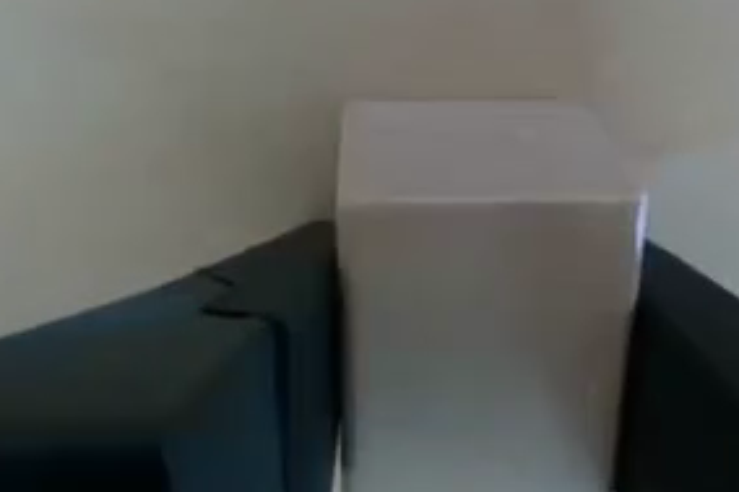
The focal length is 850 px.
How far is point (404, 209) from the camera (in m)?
0.078
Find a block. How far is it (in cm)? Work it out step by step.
Position in the image: (487, 193)
Opposite edges: (347, 341), (625, 341)
Apparent span = 625 - 347 = 278 px
True span ≈ 2.7 cm
Depth = focal length · true span / apparent span = 850 · 2.7 / 278 = 8.3 cm
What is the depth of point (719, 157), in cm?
10.8
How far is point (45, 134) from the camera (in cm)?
10.4
